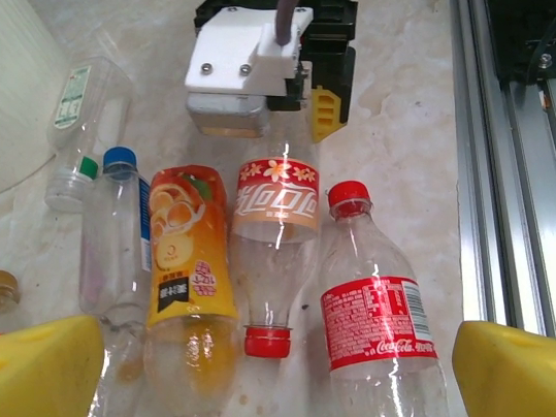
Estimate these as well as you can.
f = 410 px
Suppose a half-photo thumbnail must include the Coca-Cola bottle seen at (374,322). Which half, left or right, should it show?
[A] left
[B] right
B
Would denying that the Coca-Cola bottle seen at (374,322) is to the right of the orange juice bottle seen at (181,260) be a mistake?
[A] yes
[B] no
A
To approach the metal rail seen at (529,95), should a gripper at the image's centre head left or right in the picture?
[A] left
[B] right
B
In the camera image, which one lacks the other on its left side: the metal rail seen at (529,95) or the orange juice bottle seen at (181,260)?
[A] the orange juice bottle
[B] the metal rail
A
If this photo were converted to a disparity image with closer points shown lighter, which would be darker, the Coca-Cola bottle seen at (374,322) or the metal rail seen at (529,95)?
[A] the metal rail
[B] the Coca-Cola bottle
A
